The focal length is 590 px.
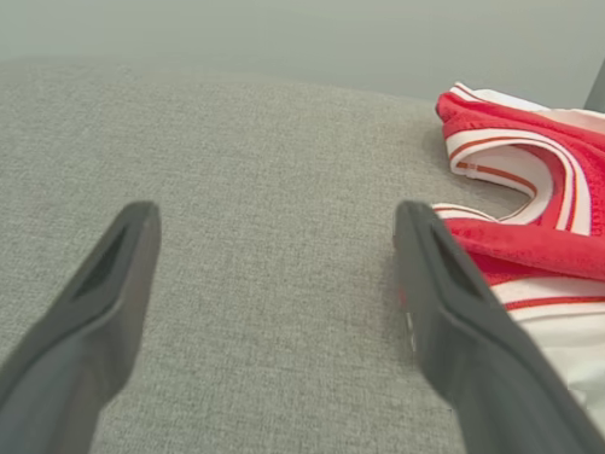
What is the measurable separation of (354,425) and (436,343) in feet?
0.466

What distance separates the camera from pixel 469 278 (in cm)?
8.8

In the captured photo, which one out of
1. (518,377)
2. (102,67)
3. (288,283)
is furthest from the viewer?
(102,67)

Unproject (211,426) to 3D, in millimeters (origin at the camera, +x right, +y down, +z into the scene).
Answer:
(-32, 70, 209)

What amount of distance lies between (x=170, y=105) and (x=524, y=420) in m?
0.360

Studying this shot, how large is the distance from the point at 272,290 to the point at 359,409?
64mm

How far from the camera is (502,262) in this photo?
24.1cm

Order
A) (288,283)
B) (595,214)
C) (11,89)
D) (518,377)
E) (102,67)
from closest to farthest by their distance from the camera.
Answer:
(518,377) → (288,283) → (595,214) → (11,89) → (102,67)

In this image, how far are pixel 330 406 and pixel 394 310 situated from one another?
56 mm

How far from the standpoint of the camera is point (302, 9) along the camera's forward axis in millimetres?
723

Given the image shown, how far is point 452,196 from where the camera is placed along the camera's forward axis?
335 millimetres

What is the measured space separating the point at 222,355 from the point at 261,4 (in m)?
0.590

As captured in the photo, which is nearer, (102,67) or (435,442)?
(435,442)

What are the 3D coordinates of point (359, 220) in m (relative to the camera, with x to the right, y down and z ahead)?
(0.029, -0.004, 0.306)

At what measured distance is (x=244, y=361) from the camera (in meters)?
0.230

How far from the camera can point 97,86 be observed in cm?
41.4

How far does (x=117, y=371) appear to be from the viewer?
8.3 centimetres

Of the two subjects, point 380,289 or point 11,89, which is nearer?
point 380,289

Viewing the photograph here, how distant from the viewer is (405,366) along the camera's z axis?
238 mm

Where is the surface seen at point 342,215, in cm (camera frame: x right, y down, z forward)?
(2.0, -0.6, 30.8)

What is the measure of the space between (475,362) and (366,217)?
0.232 metres

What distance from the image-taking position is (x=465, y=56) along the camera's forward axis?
29.40 inches

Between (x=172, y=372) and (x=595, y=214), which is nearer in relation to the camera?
(x=172, y=372)
